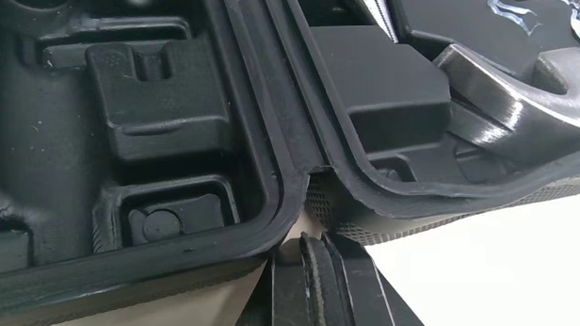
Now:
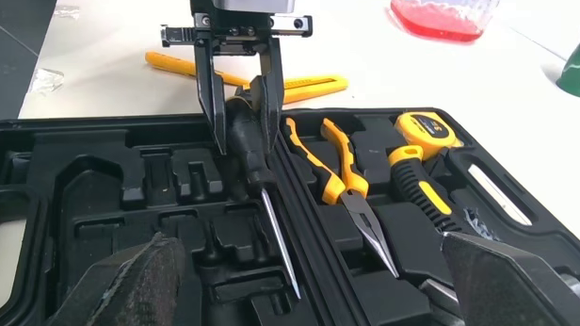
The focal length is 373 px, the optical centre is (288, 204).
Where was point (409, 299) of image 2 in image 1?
[413, 76]
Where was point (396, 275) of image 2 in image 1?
[394, 39]
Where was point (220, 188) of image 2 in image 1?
out of view
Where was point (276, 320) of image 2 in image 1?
[136, 90]
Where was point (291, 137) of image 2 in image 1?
out of view
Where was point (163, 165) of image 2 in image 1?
out of view
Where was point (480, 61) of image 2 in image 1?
out of view
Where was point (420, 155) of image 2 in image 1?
out of view
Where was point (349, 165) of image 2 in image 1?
out of view
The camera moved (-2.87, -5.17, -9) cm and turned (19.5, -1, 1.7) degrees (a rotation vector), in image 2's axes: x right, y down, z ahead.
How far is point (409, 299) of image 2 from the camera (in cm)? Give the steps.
In image 1: (413, 76)
Lens distortion: small
With the camera's turn undone = (413, 76) rotated by (-19.5, 1, -1.7) degrees = (411, 204)
Parallax in y = 204 - 299 = -95 px
Pixels from centre = 204 - 204 = 0 px
Depth = (focal length * move down - pixels from centre * move ahead) / parallax = (373 * (-5.17) - 0 * (-9)) / (-95) = (-1928.41 - 0) / (-95) = -1928.41 / (-95) = 20.3 cm
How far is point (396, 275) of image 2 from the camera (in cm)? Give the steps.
In image 1: (394, 39)
Lens distortion: small
With the camera's turn undone = (394, 39) rotated by (-19.5, 1, -1.7) degrees = (389, 172)
Parallax in y = 172 - 275 = -103 px
Pixels from centre = 172 - 204 = -32 px
Depth = (focal length * move down - pixels from centre * move ahead) / parallax = (373 * (-5.17) - (-32) * (-9)) / (-103) = (-1928.41 - 288) / (-103) = -2216.41 / (-103) = 21.5 cm
